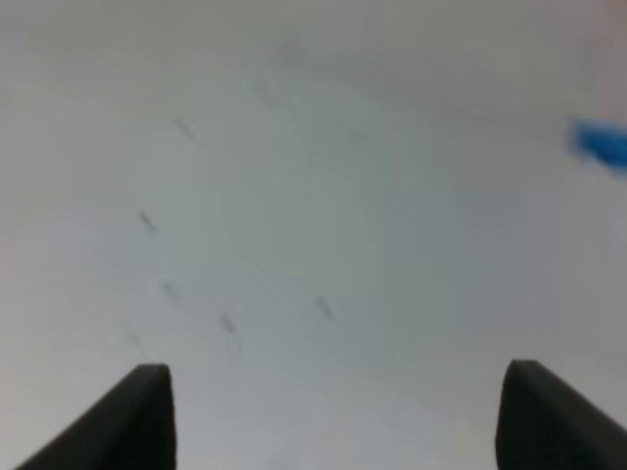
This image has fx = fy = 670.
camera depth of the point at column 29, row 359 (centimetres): 17.4
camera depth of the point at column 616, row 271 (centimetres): 19.3
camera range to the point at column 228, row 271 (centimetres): 18.0
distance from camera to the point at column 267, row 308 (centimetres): 18.1
